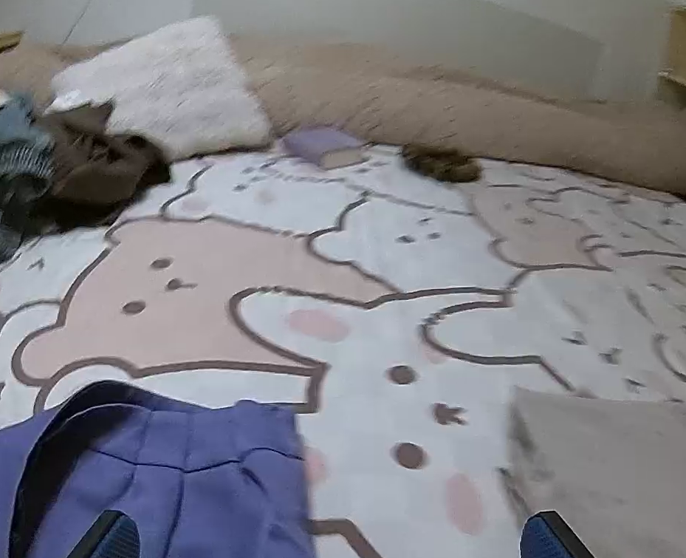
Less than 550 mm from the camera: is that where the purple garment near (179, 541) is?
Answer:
yes
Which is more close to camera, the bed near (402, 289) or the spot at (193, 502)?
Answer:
the spot at (193, 502)
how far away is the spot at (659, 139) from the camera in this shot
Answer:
roughly 97 cm
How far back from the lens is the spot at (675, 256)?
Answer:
roughly 71 cm
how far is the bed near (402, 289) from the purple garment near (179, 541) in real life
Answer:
roughly 35 cm
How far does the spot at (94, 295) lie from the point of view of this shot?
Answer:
roughly 45 cm
